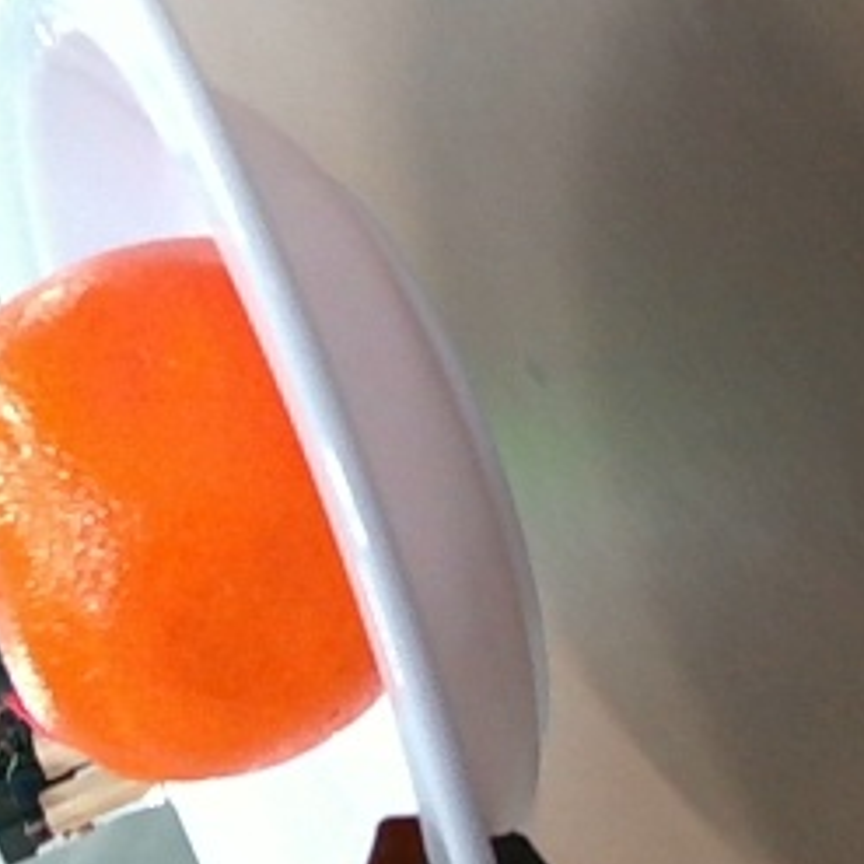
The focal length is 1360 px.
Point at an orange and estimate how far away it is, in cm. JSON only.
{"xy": [155, 564], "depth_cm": 15.3}
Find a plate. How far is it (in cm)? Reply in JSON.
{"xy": [92, 134], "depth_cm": 22.3}
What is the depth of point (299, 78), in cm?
43.6
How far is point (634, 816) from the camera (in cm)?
36.9
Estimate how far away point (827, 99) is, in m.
0.192
